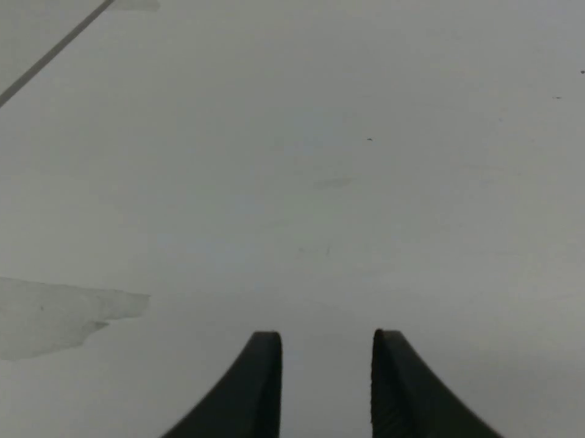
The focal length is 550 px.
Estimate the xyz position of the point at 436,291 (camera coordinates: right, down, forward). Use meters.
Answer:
(0.071, 0.036, 0.267)

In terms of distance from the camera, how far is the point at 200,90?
419 millimetres

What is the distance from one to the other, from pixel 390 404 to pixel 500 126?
0.315m

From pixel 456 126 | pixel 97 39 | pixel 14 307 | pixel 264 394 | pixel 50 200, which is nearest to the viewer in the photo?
pixel 264 394

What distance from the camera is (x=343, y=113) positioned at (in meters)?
0.387

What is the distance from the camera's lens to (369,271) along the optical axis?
0.279 meters

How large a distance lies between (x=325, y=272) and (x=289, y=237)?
32 millimetres

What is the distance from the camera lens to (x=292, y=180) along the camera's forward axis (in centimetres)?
33.5

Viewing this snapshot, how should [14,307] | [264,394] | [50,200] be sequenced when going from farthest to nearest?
[50,200]
[14,307]
[264,394]

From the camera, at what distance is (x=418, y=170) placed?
33.8 centimetres

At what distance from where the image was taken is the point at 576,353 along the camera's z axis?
238 millimetres

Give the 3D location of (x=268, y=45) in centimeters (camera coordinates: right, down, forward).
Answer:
(-2.0, -14.6, 46.7)

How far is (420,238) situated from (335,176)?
7.0cm

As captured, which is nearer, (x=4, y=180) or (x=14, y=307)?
(x=14, y=307)

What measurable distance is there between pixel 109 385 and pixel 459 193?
0.212 m

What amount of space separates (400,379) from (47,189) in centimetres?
30.0

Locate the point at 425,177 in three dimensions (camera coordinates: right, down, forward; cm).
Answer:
(8.1, -2.5, 33.2)

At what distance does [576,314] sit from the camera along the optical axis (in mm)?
254

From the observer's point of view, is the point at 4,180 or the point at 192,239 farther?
the point at 4,180

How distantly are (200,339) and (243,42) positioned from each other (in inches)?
11.95

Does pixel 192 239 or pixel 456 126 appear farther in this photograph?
pixel 456 126

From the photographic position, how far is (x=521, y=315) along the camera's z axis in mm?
255

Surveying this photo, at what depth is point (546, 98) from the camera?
15.33 inches
